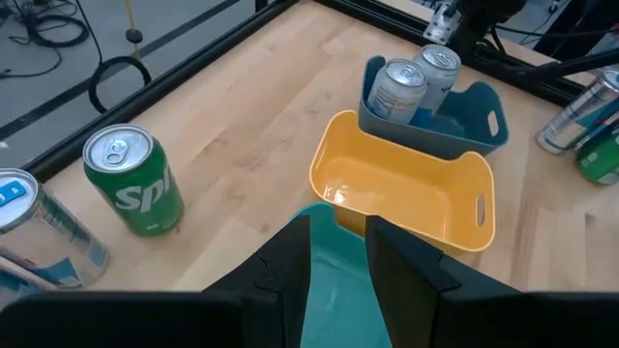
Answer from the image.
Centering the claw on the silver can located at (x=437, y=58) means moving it 6.3 inches right and 2.4 inches up.
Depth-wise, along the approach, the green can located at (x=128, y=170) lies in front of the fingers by 5.9 inches.
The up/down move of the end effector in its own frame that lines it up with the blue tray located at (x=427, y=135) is 1.4 inches down.
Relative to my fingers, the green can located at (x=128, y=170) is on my left.
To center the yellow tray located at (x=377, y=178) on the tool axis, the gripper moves 3.2 inches right and 3.9 inches down.
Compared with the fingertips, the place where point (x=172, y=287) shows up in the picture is lower.
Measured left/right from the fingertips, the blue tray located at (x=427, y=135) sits 5.5 inches right.
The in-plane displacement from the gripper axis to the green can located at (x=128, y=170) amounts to 6.5 inches left and 1.1 inches down.
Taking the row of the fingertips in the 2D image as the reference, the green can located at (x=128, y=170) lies above it.
